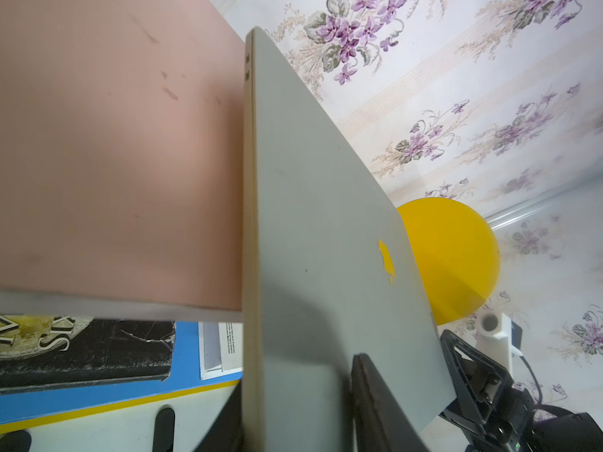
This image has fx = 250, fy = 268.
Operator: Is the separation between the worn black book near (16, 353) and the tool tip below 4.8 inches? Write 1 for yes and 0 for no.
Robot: 0
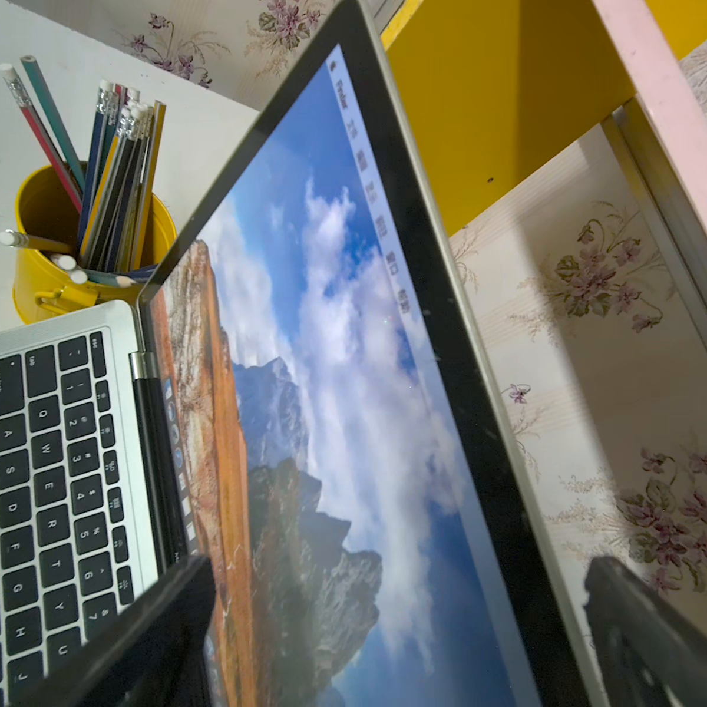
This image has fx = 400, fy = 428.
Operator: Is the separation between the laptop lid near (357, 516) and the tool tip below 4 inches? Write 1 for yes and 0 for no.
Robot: 1
